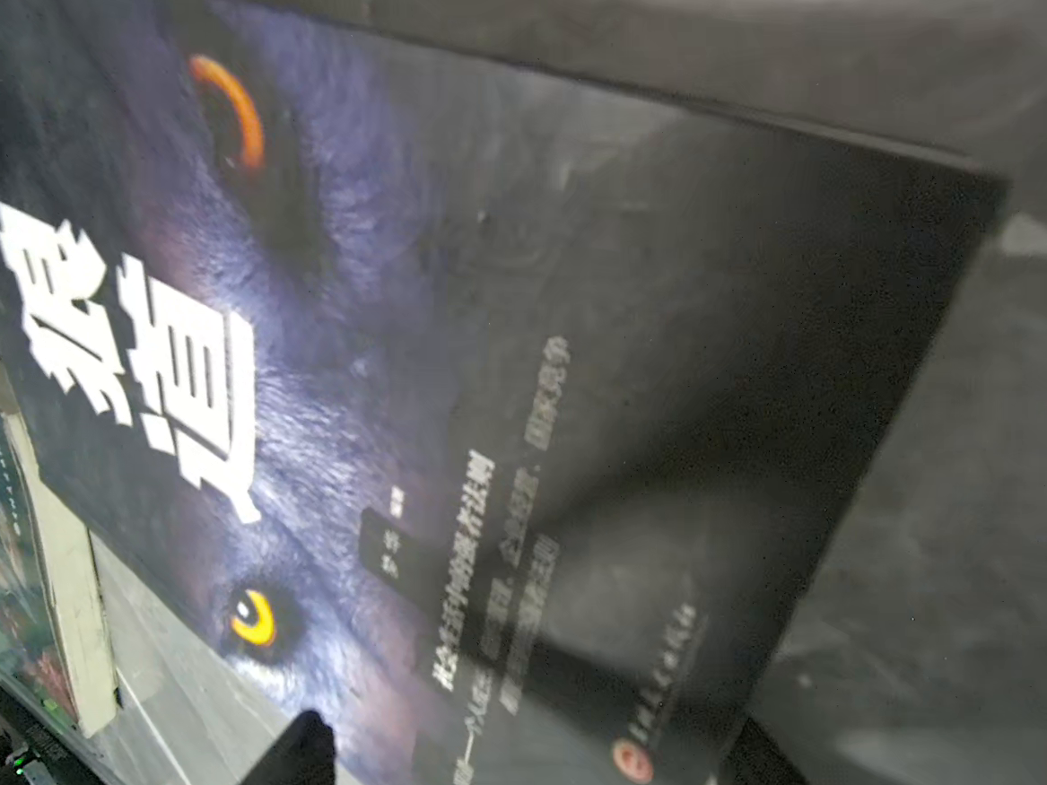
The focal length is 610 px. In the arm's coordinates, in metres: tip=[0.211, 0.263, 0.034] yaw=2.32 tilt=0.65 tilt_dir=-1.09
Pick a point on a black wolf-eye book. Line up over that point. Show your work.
Black wolf-eye book: pixel (461, 347)
Going straight down, the gripper lands at: (531, 712)
Error right in the image ≈ -0.009 m
Error up in the image ≈ 0.058 m
Image right, in the arm's axes = (cos(yaw), sin(yaw)) = (cos(2.32), sin(2.32)) = (-0.681, 0.732)
Image up, in the arm's axes = (-sin(yaw), cos(yaw)) = (-0.732, -0.681)
Move = error right · image right + error up · image up = -0.009 · (-0.681, 0.732) + 0.058 · (-0.732, -0.681) = (-0.036, -0.046) m
New position = tip + move = (0.211, 0.263) + (-0.036, -0.046) = (0.175, 0.217) m
Length of the move = √((-0.036)² + (-0.046)²) = 0.058 m
Lined up before the move (within 0.02 m)? 0.058 ≥ 0.02, so no
